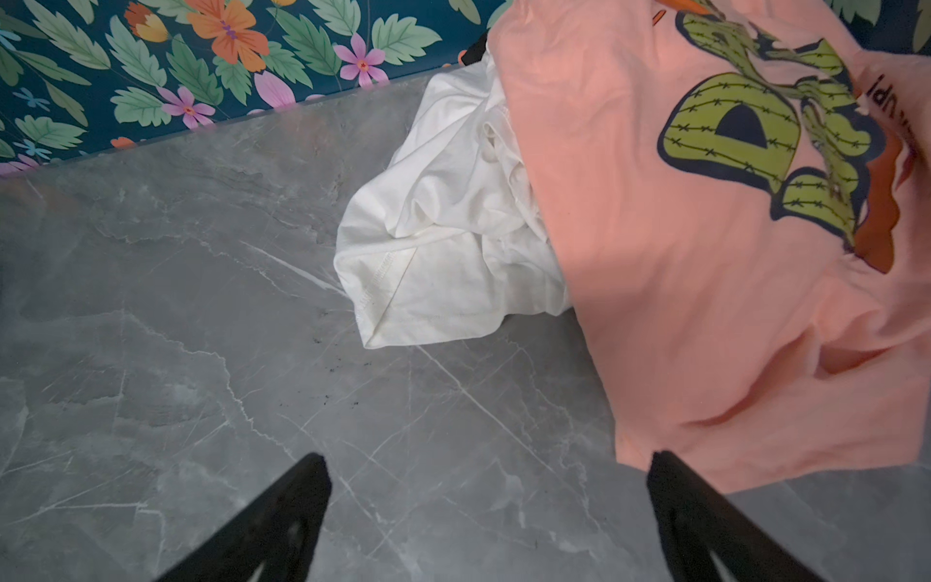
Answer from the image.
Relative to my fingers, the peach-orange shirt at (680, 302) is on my right.
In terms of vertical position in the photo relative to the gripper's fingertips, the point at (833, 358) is further up.
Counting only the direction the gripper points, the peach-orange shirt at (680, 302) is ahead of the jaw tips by 0.097m.
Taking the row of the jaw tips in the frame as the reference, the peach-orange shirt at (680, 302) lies above it.
